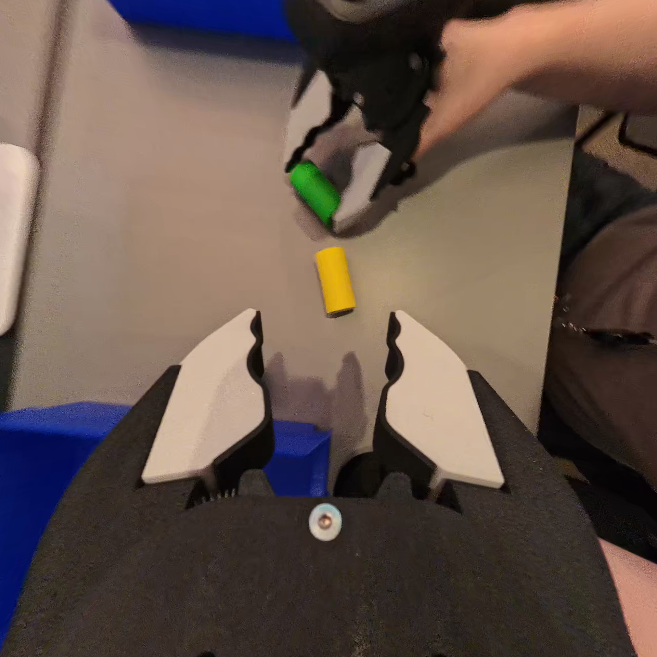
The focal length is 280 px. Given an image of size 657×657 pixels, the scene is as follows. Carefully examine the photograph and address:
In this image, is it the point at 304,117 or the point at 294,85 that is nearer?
the point at 304,117

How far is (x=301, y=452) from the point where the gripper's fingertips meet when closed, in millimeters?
108

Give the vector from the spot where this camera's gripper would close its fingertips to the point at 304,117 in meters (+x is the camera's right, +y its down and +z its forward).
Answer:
(-0.019, -0.172, 0.090)

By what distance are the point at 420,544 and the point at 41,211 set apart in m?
0.475

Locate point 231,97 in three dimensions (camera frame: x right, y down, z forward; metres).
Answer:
(-0.108, -0.259, 0.308)

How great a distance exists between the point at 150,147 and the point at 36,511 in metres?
0.397

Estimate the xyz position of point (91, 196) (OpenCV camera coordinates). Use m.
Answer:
(-0.272, -0.152, 0.316)

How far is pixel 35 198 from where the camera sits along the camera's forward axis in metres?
0.321

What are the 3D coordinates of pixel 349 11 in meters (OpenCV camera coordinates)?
(0.008, -0.127, 0.110)

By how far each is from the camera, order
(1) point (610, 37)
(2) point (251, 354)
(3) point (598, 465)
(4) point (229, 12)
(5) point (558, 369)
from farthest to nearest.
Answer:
1. (3) point (598, 465)
2. (5) point (558, 369)
3. (4) point (229, 12)
4. (1) point (610, 37)
5. (2) point (251, 354)

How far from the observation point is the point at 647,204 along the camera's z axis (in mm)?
391

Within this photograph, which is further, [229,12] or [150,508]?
[229,12]

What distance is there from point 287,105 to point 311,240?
0.152m

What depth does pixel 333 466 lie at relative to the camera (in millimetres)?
292

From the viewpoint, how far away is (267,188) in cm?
30.3

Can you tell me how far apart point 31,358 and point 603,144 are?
1597mm

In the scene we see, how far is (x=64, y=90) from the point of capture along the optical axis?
322 mm

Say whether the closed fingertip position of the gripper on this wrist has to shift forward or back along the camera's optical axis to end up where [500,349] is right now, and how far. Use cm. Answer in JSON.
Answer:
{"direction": "forward", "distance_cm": 13.8}

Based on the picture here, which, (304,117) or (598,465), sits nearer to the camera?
(304,117)

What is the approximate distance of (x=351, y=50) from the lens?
125 millimetres

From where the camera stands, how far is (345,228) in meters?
0.296

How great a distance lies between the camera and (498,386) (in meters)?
0.283

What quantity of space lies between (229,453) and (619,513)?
55.3 centimetres

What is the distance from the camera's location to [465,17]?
0.257 meters

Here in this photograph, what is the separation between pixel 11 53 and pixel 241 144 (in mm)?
308

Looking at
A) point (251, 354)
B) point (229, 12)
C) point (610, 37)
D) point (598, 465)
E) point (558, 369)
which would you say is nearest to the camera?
point (251, 354)

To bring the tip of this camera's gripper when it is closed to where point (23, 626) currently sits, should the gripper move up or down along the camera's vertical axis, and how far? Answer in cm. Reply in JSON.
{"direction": "down", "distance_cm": 5.2}
